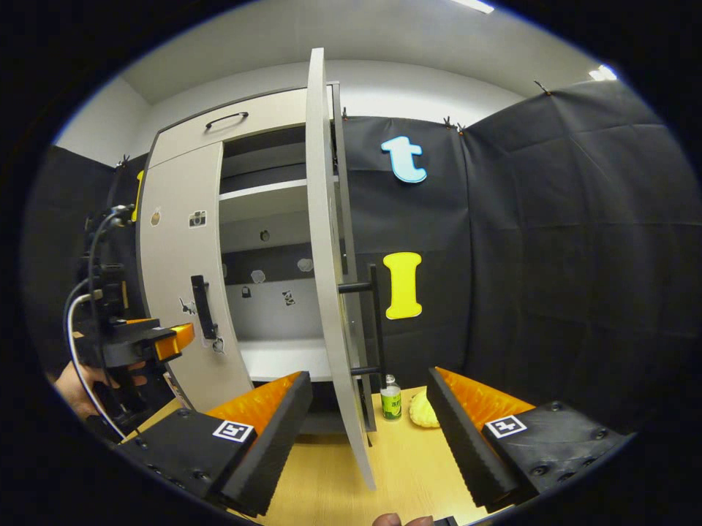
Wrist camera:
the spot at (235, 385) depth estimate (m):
0.374
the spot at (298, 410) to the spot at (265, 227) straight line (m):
0.622
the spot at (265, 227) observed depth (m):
0.630
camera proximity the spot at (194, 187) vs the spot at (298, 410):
spot at (298, 410)
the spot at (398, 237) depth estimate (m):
0.801
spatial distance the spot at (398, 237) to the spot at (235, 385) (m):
0.750
